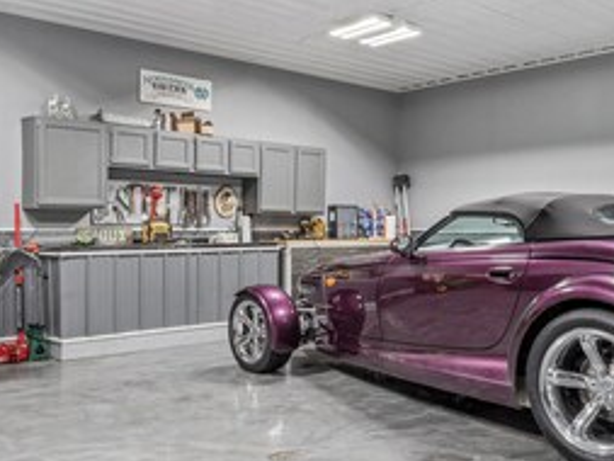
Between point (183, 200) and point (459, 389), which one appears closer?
point (459, 389)

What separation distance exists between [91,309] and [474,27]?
15.0ft

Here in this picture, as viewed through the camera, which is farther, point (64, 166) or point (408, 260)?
point (64, 166)

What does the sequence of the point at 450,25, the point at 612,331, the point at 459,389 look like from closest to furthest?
the point at 612,331 < the point at 459,389 < the point at 450,25

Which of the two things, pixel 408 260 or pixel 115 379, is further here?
pixel 115 379

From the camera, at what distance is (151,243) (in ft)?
23.1

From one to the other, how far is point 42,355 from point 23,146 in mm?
2008

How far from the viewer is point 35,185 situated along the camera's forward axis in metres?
6.67

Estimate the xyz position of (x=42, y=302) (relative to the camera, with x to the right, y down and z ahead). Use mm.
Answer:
(-2355, 647, 6513)

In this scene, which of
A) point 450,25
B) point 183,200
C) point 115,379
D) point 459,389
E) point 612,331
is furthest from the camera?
point 183,200

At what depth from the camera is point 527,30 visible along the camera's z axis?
6.70 m

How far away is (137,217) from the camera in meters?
7.53

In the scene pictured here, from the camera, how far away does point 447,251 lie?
3.92 metres

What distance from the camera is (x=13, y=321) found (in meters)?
6.67

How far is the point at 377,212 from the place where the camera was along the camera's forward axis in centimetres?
947

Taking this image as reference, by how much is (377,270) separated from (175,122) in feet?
13.2

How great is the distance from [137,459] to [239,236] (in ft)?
16.3

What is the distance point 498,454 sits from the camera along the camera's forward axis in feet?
10.6

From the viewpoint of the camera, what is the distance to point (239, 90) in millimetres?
8310

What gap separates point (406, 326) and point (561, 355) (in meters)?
1.15

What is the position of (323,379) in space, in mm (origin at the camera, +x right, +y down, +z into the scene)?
(154, 1087, 4966)

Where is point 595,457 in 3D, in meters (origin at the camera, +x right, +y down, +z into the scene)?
(1.32, 1.03, 2.93)

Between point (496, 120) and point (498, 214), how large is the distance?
5.18 metres
